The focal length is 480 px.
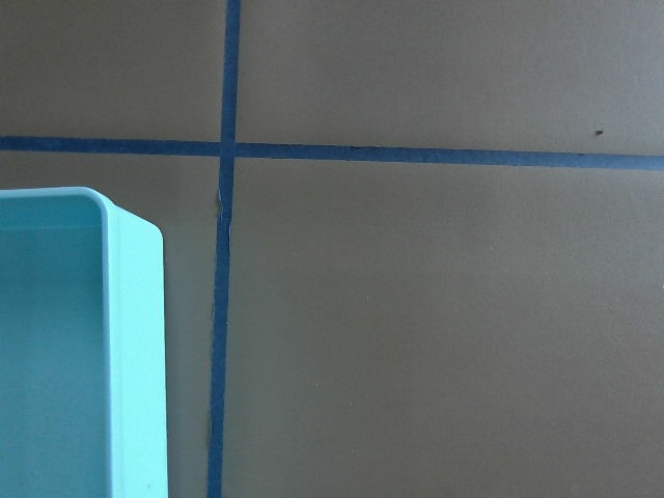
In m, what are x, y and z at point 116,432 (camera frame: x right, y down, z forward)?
(-0.106, 0.091, 0.236)

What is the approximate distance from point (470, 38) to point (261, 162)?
17.4cm

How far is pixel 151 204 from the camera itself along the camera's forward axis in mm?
337

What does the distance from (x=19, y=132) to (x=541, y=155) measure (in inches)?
14.57

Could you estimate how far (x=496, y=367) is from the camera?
13.29 inches

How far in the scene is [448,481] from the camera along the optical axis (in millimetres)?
334

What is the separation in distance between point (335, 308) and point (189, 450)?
14.1 cm

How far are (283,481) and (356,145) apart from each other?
0.789ft

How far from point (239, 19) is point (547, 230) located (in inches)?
10.49

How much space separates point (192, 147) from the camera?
1.112 feet

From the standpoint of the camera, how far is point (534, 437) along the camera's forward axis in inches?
13.24

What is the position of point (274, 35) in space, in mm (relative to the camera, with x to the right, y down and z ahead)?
(-42, -151, 343)

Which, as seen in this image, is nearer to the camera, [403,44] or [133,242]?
[133,242]

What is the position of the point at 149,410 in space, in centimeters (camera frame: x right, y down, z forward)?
(-11.3, 10.0, 29.4)

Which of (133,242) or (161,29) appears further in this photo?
(161,29)

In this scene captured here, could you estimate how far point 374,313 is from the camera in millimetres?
337

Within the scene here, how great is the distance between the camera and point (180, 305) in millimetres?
335

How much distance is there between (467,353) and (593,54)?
9.22 inches

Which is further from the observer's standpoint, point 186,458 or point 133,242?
point 186,458

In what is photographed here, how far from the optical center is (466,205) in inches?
13.41

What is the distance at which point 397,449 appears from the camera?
33.4 cm
